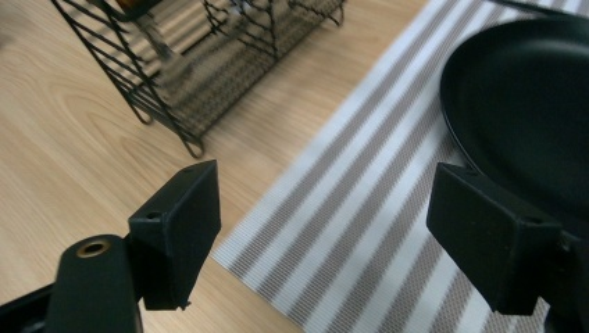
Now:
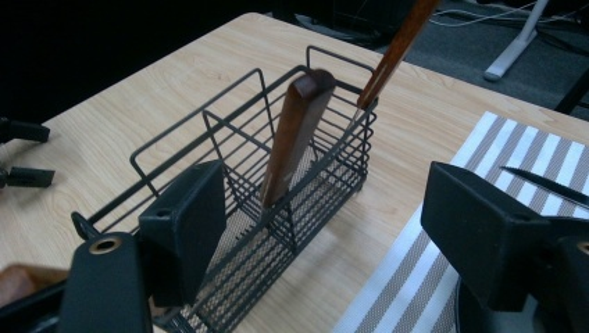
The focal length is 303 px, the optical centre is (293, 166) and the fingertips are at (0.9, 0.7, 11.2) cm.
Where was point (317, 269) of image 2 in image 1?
[298, 88]
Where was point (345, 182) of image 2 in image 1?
[320, 12]
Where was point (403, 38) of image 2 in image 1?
out of view
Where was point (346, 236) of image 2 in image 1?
[327, 61]
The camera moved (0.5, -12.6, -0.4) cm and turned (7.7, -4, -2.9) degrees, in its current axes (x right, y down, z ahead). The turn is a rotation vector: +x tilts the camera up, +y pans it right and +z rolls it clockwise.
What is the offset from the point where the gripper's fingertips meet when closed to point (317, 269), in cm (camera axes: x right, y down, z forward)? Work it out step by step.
Match in image 1: (298, 88)
Lens distortion: small
Without the rotation = (298, 88) rotated by (-7.7, 4, 2.9) degrees = (322, 131)
Disparity in y = 131 - 269 = -138 px
Pixels from centre = 131 - 166 = -35 px
Depth = (focal length * move down - pixels from centre * move ahead) / disparity = (303 * (-12.6) - (-35) * (-0.4)) / (-138) = (-3817.8 - 14) / (-138) = -3831.8 / (-138) = 27.8 cm
Right of the camera = (x - centre x) * depth / focal length = (317 - 293) * 27.8 / 303 = 2.2 cm
Down from the camera = (y - centre y) * depth / focal length = (269 - 166) * 27.8 / 303 = 9.5 cm
From the fingertips = (right, down, depth) - fingertips = (2.2, 9.5, 27.8) - (0.9, 0.7, 11.2) = (1.3, 8.8, 16.6) cm
Between the fingers? no
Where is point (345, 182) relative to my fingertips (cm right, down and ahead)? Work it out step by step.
Match in image 1: (320, 12)
Lens distortion: small
Without the rotation = (320, 12) rotated by (-7.7, 4, 2.9) degrees = (346, 61)
Disparity in y = 61 - 182 = -121 px
Pixels from centre = 61 - 166 = -105 px
Depth = (focal length * move down - pixels from centre * move ahead) / disparity = (303 * (-12.6) - (-105) * (-0.4)) / (-121) = (-3817.8 - 42) / (-121) = -3859.8 / (-121) = 31.9 cm
Right of the camera = (x - centre x) * depth / focal length = (345 - 293) * 31.9 / 303 = 5.5 cm
Down from the camera = (y - centre y) * depth / focal length = (182 - 166) * 31.9 / 303 = 1.7 cm
From the fingertips = (right, down, depth) - fingertips = (5.5, 1.7, 31.9) - (0.9, 0.7, 11.2) = (4.6, 1.0, 20.7) cm
Between the fingers? no
